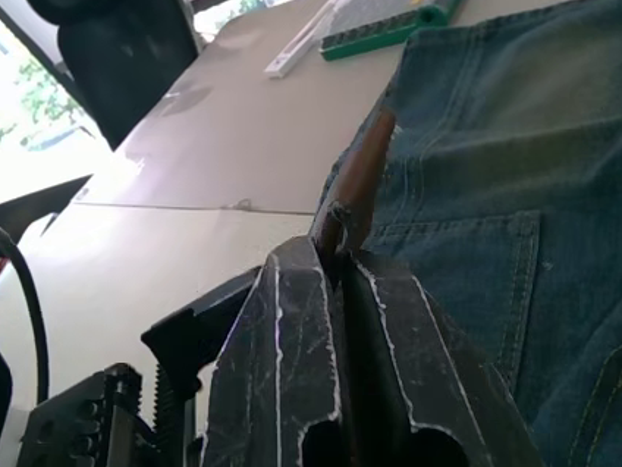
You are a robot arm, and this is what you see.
Operator: What's the z-distance of point 445,65 from the camera in cm? Just the number.
Robot: 46.8
Operator: What's the z-distance of point 550,197 from the camera in cm? Just the number.
Robot: 31.2
Operator: What's the z-distance of point 319,248 from the camera in cm? Just the number.
Robot: 9.4
Operator: What's the z-distance of point 200,131 from the camera in cm? Just the number.
Robot: 67.6
Operator: What's the z-distance of point 97,389 from the camera in cm? Just the number.
Robot: 16.0
Operator: What's the z-distance of point 549,413 from the camera in cm? Just the number.
Robot: 23.4
Operator: Range to point 480,25 in cm? Just the number.
Robot: 47.8
Operator: For the log: distance between point 549,413 and point 200,131 in cm? Just the number.
Robot: 53.2
